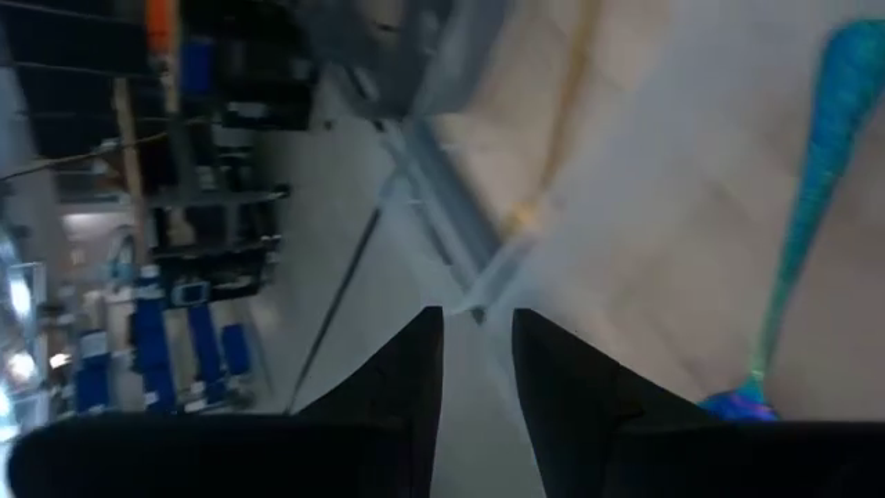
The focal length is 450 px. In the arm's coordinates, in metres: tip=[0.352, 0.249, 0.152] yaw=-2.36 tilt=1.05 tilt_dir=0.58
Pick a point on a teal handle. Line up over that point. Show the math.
Teal handle: at (816, 165)
Spot straight below the gripper: (782, 266)
Gap right in the picture ~ 0.010 m
Gap up in the picture ~ 0.040 m
Picture right, in the arm's axes = (cos(yaw), sin(yaw)) = (cos(-2.36), sin(-2.36)) = (-0.710, -0.704)
Picture up, in the arm's axes = (-sin(yaw), cos(yaw)) = (0.704, -0.710)
Move = gap right * picture right + gap up * picture up = 0.010 * (-0.710, -0.704) + 0.040 * (0.704, -0.710) = (0.021, -0.035) m
New position = tip + move = (0.352, 0.249) + (0.021, -0.035) = (0.373, 0.214) m
Length of the move = sqrt(0.021**2 + (-0.035)**2) = 0.041 m
Lined up already (within 0.02 m)? 0.041 >= 0.02, so no
